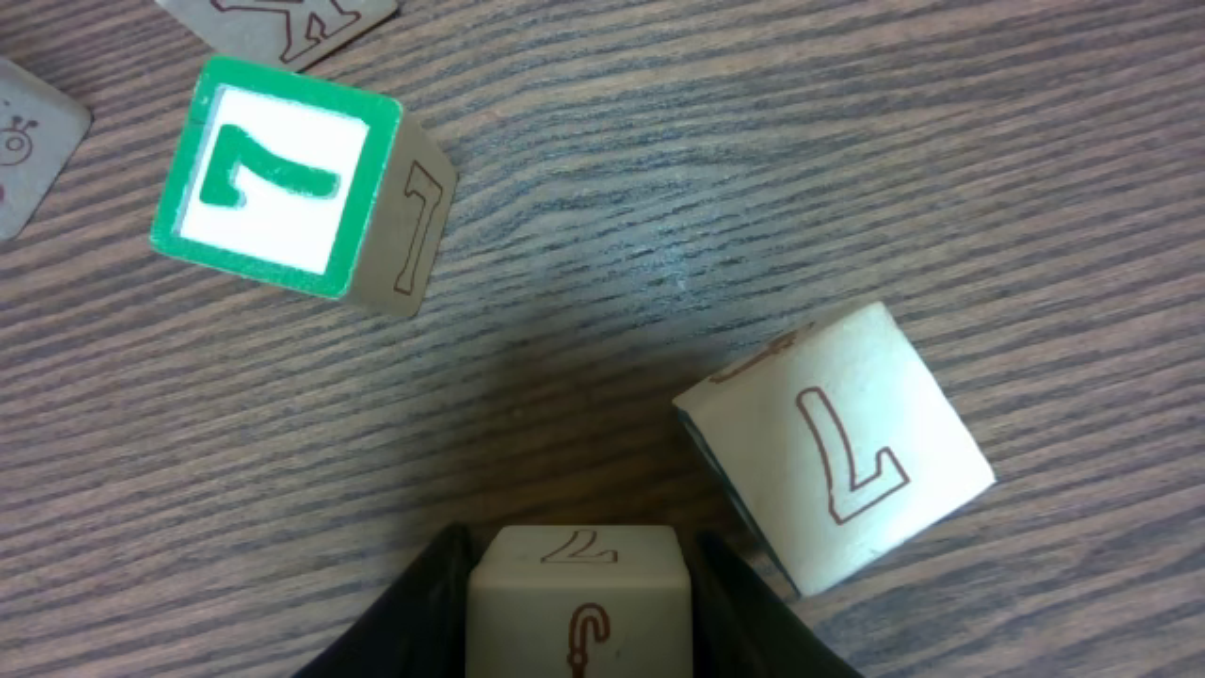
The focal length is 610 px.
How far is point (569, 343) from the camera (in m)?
0.111
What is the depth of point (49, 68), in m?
0.117
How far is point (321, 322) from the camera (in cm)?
11.2
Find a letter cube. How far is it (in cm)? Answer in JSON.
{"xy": [831, 434], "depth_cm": 7.8}
